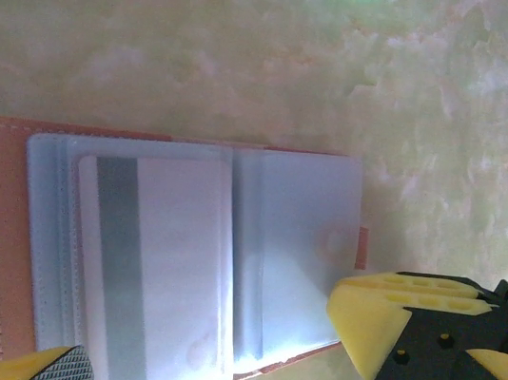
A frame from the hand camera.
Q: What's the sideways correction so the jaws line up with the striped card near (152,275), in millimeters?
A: left by 41 mm
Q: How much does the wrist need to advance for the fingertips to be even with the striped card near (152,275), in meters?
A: about 0.035 m
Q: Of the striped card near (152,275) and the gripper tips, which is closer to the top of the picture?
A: the striped card near (152,275)
